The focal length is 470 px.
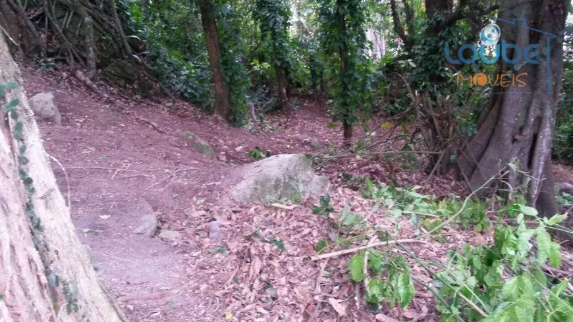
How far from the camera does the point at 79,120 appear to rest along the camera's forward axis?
22.2 ft

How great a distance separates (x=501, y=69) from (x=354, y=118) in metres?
3.21

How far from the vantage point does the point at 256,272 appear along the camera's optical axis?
12.1 feet

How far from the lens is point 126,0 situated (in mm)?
10531

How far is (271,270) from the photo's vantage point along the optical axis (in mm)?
3730

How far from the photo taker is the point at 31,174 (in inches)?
79.2

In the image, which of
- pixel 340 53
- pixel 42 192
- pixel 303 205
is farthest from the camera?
pixel 340 53

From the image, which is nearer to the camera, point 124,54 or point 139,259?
point 139,259

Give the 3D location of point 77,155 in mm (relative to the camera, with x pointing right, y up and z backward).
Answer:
(-2429, 69, -5500)

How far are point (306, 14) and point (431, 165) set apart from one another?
1085cm

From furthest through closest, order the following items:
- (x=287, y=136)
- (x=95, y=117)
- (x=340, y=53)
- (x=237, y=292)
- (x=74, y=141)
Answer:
(x=287, y=136), (x=340, y=53), (x=95, y=117), (x=74, y=141), (x=237, y=292)

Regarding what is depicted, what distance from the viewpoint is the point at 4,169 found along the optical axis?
1844 mm

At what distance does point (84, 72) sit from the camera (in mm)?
8602

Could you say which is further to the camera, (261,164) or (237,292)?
(261,164)

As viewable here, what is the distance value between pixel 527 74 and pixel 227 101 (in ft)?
18.8

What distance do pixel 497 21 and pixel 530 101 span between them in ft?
3.80

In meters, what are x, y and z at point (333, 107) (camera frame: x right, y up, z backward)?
(0.89, 1.01, -8.92)

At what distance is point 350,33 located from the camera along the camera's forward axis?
319 inches

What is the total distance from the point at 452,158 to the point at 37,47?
722 cm

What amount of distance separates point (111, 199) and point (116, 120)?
9.42ft

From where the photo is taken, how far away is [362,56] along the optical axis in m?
8.60

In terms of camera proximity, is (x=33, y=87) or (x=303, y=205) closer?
(x=303, y=205)

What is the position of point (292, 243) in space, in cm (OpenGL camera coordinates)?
(5, -71, -402)
